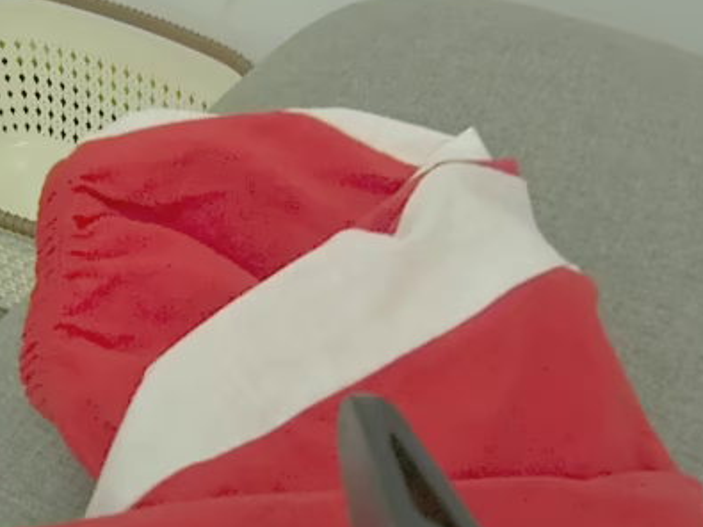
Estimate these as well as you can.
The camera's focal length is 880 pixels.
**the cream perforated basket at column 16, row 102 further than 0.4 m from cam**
Yes

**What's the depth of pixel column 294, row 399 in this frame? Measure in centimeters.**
About 16.9 cm

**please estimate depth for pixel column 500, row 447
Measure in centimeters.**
About 17.2 cm

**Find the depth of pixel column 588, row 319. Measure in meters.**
About 0.194 m

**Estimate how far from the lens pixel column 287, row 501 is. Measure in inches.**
About 5.9 in

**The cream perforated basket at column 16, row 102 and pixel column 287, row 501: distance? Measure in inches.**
About 25.0 in

